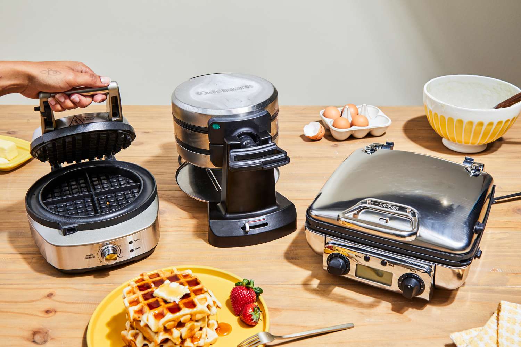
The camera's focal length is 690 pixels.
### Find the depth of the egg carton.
~1.59 metres.

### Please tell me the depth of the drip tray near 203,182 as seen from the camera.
~1.37 metres.

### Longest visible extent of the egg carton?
~0.15 metres.

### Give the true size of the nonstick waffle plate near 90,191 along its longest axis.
~0.18 metres.

